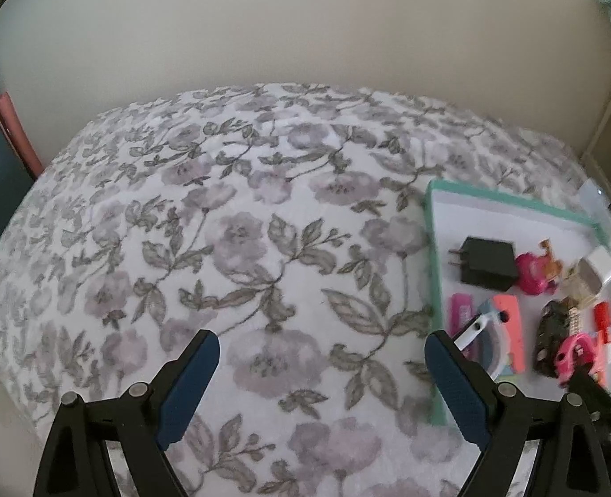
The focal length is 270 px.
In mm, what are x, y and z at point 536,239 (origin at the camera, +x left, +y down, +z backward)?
(-272, -14, -236)

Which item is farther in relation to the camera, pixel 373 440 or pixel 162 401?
pixel 373 440

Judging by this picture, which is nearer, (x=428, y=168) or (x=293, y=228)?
(x=293, y=228)

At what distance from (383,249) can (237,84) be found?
504 millimetres

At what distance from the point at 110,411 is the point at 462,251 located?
269 millimetres

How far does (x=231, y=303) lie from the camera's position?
229 mm

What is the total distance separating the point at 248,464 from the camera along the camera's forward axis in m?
0.152

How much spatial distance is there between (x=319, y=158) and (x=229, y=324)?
0.723 ft

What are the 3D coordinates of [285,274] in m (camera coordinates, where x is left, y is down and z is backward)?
(0.018, 0.023, -0.241)

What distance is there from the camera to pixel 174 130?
0.415 meters

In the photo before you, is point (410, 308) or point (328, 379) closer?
point (328, 379)

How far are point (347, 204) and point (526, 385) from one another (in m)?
0.254

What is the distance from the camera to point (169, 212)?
0.969 feet

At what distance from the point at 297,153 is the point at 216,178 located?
108 mm

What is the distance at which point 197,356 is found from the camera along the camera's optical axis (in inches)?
3.47

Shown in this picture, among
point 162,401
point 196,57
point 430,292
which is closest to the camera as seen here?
point 162,401

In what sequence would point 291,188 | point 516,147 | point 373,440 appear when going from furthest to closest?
point 516,147, point 291,188, point 373,440

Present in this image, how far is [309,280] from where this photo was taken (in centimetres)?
23.6

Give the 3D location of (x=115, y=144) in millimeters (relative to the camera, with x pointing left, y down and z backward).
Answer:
(394, -217, -432)

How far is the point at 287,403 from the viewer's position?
180 mm

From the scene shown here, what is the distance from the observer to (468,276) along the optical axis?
206 mm

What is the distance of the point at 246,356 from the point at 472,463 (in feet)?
0.679

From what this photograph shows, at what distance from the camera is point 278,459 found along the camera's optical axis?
155 mm
